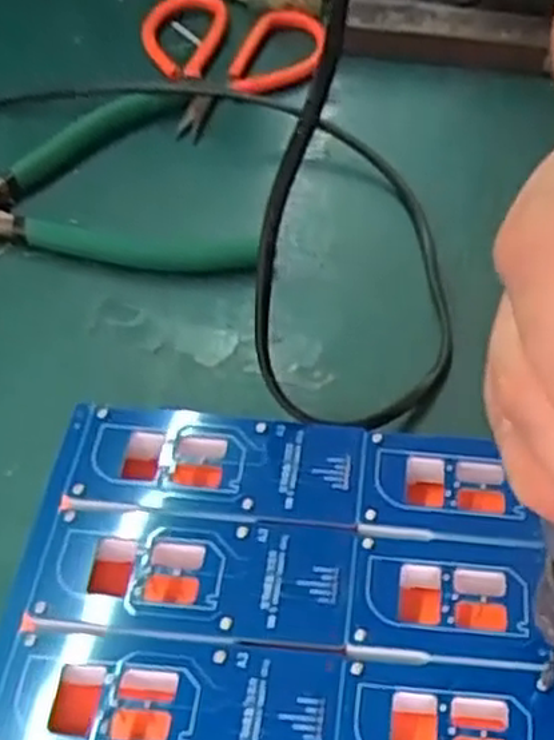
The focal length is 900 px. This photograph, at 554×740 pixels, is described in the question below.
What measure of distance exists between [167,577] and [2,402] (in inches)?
4.41

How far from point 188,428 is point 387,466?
0.07 meters

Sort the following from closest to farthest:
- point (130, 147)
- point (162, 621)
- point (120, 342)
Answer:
point (162, 621), point (120, 342), point (130, 147)

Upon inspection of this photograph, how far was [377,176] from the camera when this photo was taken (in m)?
0.43

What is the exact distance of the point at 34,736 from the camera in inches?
8.88

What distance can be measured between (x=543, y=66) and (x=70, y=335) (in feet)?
0.95

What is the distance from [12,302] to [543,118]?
0.896ft

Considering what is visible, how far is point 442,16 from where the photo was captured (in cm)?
49.3

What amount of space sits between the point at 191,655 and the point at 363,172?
266 millimetres

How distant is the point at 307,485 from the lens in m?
0.28

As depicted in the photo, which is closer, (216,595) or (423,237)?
(216,595)

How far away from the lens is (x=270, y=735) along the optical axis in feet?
0.74

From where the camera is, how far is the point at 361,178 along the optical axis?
438mm

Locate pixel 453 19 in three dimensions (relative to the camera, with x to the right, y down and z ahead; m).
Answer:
(0.094, -0.179, 0.493)

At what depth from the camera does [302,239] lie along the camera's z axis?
1.295 feet

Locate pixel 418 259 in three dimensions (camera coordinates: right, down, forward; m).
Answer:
(0.061, -0.045, 0.388)

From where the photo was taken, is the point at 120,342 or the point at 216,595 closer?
the point at 216,595

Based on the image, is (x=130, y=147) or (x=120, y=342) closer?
(x=120, y=342)

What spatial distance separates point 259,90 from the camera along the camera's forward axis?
1.534 ft

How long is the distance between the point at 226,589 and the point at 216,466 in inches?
1.79

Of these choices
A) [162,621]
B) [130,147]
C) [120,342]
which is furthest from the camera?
[130,147]

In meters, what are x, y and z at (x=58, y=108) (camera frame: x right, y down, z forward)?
(-0.099, -0.118, 0.459)

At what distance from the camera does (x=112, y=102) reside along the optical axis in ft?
1.47
